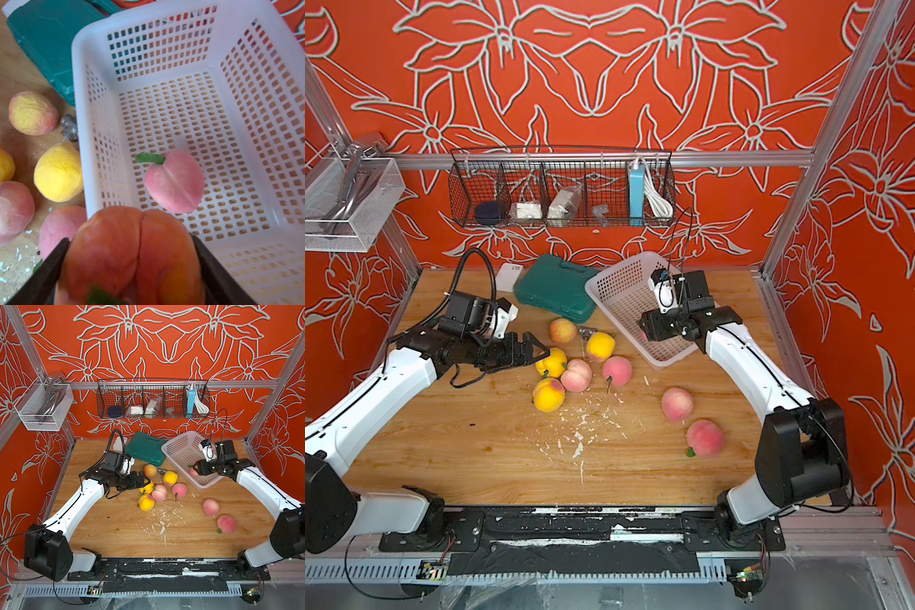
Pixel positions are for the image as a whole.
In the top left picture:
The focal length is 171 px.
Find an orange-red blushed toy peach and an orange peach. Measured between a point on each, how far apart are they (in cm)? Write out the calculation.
Orange-red blushed toy peach: at (128, 253), depth: about 6.8 cm
Orange peach: at (115, 264), depth: about 6.6 cm
Offset across the image: about 0.5 cm
Depth offset = 6.8 - 6.6 = 0.2 cm
Straight-line distance = sqrt(offset across the image^2 + depth offset^2) = sqrt(0.5^2 + 0.2^2) = 0.5 cm
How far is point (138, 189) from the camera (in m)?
0.27
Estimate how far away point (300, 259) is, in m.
0.18
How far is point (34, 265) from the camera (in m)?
0.26
